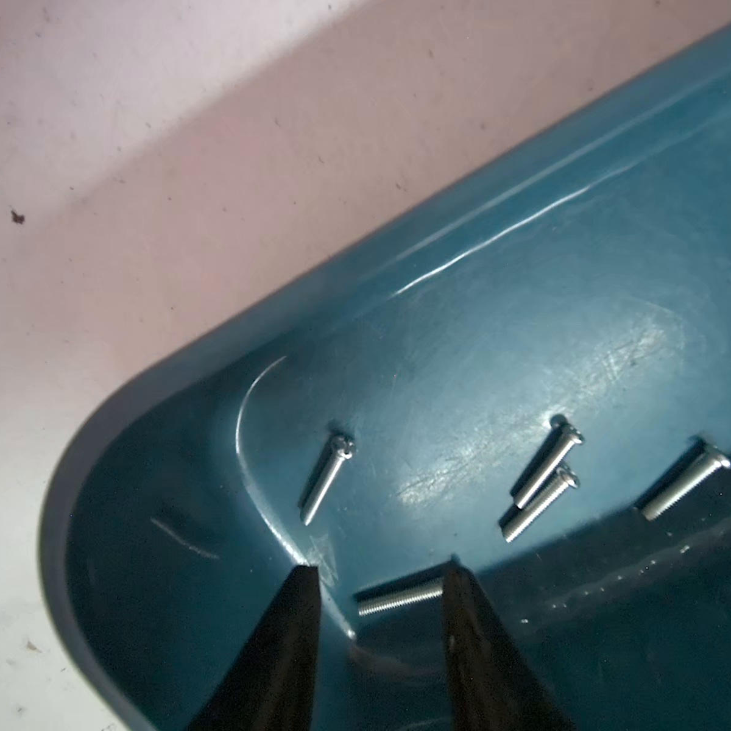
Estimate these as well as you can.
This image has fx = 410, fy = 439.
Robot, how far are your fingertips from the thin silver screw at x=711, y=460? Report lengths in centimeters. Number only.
13.3

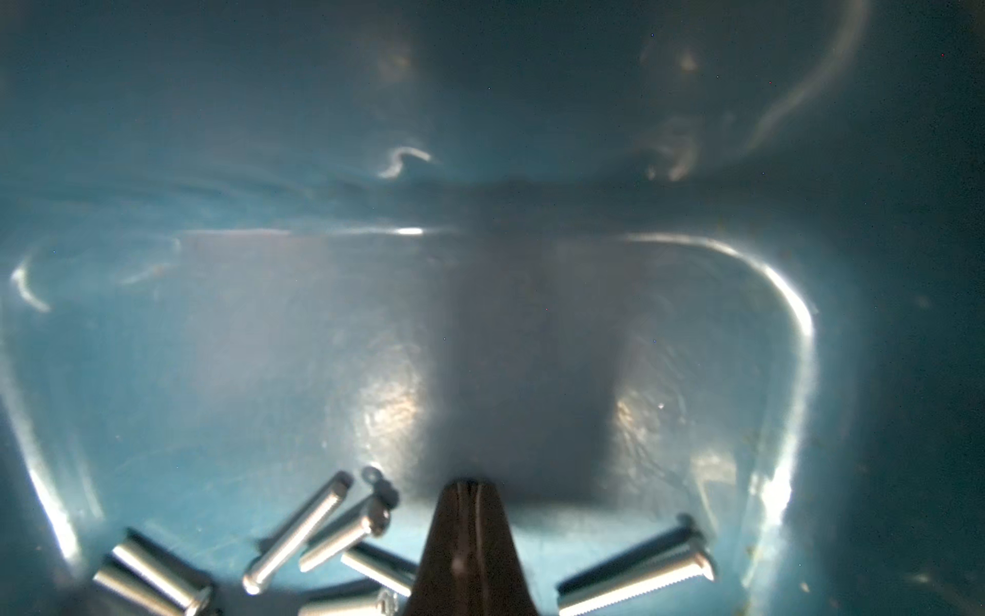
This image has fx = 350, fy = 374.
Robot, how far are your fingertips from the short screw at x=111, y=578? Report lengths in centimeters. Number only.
13.2

